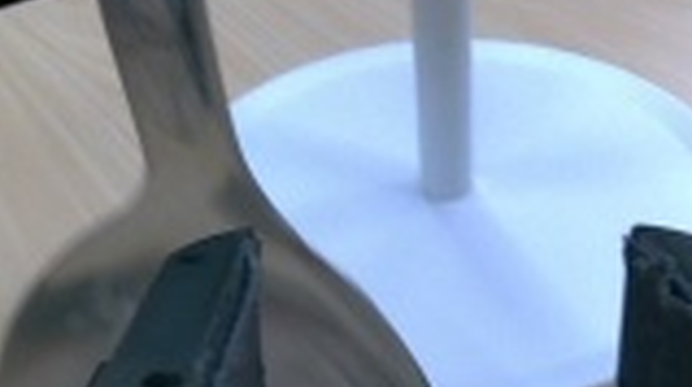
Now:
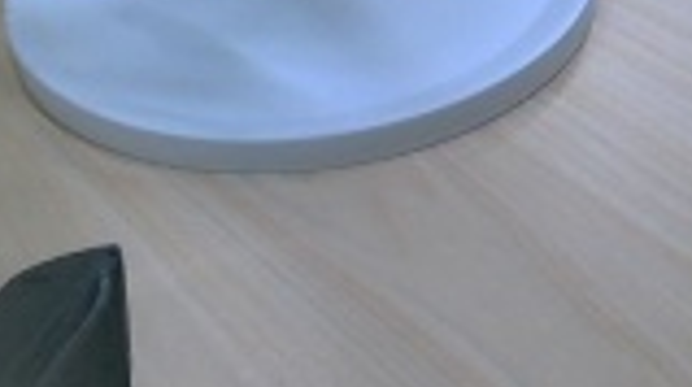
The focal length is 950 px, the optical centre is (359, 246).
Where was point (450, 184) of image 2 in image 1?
out of view
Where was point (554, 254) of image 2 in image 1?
out of view
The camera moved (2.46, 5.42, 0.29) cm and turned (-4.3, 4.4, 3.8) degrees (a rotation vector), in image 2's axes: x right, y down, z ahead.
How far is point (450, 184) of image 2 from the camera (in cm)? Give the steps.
Match in image 1: out of view, so can't triangulate
Depth by eye ≈ 26.2 cm
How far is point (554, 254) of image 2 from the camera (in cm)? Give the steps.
Match in image 1: out of view, so can't triangulate
Depth by eye ≈ 24.1 cm
